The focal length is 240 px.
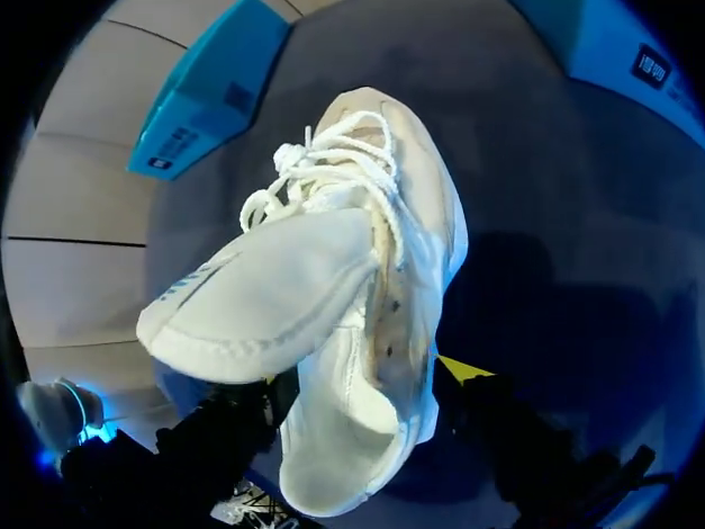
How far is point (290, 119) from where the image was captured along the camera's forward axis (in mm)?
248

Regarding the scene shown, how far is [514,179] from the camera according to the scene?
0.139 m

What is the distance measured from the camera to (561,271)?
12.1cm

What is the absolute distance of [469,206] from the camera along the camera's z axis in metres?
0.156

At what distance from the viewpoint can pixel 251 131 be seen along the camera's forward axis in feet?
0.938

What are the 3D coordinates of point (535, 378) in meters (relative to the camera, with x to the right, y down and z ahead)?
(0.138, 0.086, 0.123)

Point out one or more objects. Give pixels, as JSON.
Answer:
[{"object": "white laces", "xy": [318, 164]}]

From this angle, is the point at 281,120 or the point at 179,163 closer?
the point at 281,120

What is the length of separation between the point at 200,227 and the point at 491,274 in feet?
1.329

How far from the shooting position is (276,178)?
0.813 feet

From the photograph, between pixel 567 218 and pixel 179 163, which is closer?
pixel 567 218

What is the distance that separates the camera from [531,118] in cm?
12.8

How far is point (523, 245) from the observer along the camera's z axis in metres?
0.137

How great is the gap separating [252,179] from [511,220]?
28.5cm

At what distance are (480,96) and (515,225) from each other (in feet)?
0.403

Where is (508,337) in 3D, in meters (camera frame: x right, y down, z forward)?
(0.112, 0.052, 0.138)

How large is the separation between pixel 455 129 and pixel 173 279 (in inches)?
21.18

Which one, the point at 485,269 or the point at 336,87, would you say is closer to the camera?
the point at 485,269
